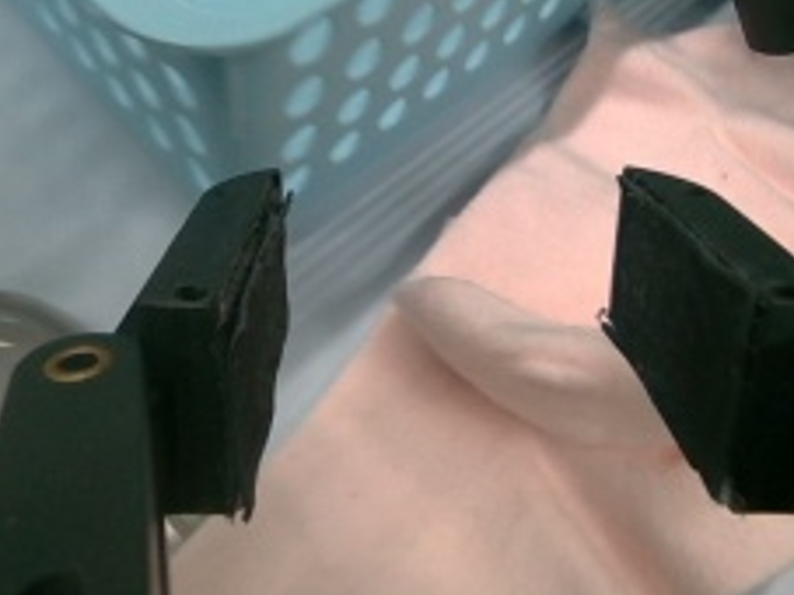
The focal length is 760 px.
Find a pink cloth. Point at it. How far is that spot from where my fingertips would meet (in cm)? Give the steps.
Where the fingertips would meet: at (436, 236), depth ~ 11.4 cm
Pink cloth: at (480, 481), depth ~ 15.8 cm
Forward = object depth - fingertip depth = 15.8 - 11.4 = 4.4 cm
Right of the fingertips ~ 1.3 cm
Down from the fingertips ~ 5.4 cm
Distance = sqrt(forward**2 + right**2 + down**2) = sqrt(4.4**2 + 1.3**2 + 5.4**2) = 7.1 cm
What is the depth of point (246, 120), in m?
0.131
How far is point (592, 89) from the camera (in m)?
0.214
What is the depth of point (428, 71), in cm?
17.6
